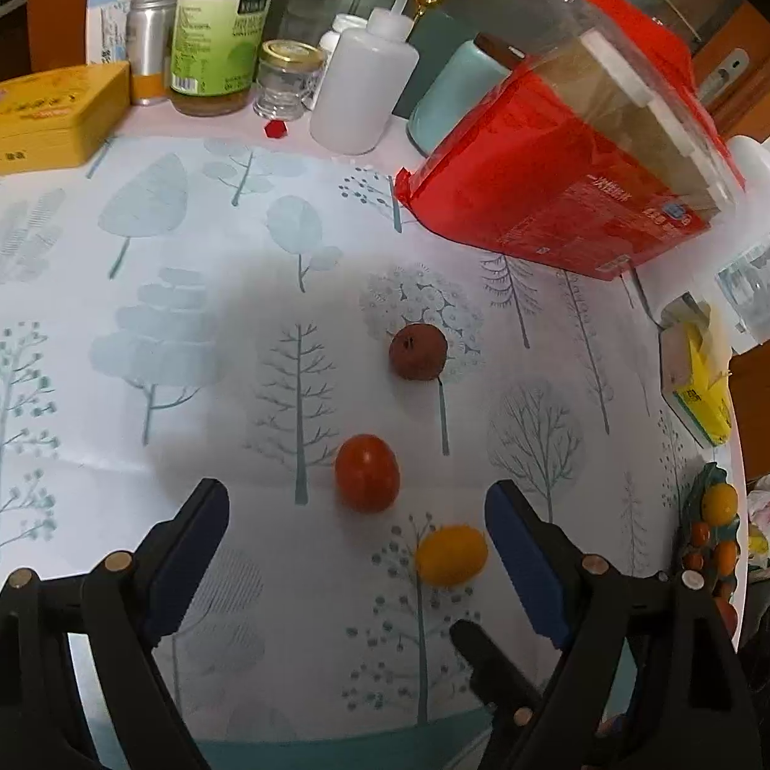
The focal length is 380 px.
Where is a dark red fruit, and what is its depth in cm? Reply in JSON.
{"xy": [418, 352], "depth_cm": 19.8}
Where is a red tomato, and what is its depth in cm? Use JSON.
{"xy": [367, 473], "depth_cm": 16.2}
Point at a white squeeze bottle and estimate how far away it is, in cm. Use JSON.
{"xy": [361, 89], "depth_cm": 21.9}
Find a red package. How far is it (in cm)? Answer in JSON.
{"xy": [553, 201], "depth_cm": 21.2}
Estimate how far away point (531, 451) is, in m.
0.230
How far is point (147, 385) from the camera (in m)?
0.170
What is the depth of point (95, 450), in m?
0.150
